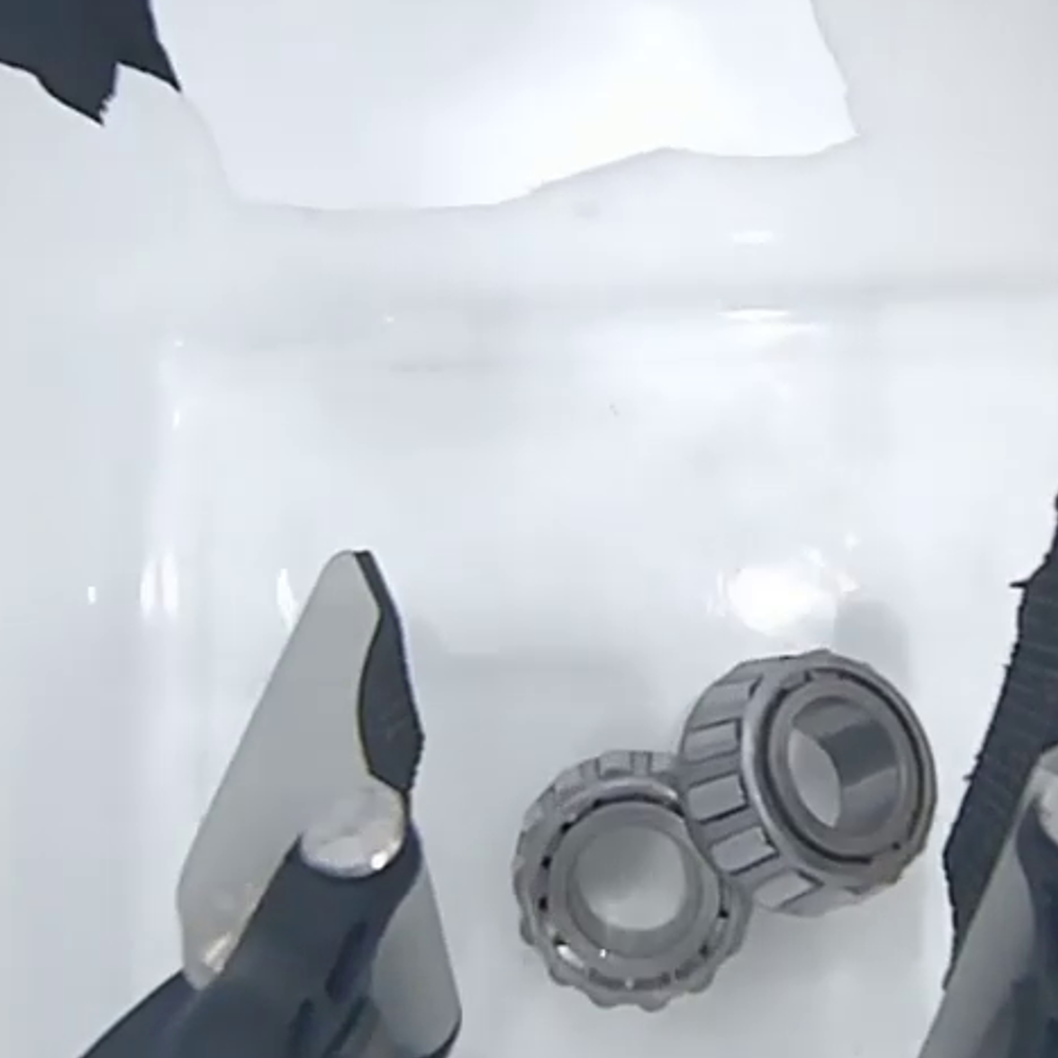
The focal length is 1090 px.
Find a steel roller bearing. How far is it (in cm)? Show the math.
Position in the image: (800, 766)
Edges: (752, 661), (859, 896)
Span in pixels = √((859 − 752)² + (896 − 661)²) = 258 px
Actual span ≈ 3.5 cm
Distance from the camera = focal length × actual span ÷ span in pixels = 1090 × 3.5 ÷ 258 = 14.8 cm
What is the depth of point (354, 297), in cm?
17.9
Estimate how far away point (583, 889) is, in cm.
16.1
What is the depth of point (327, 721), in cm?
9.8
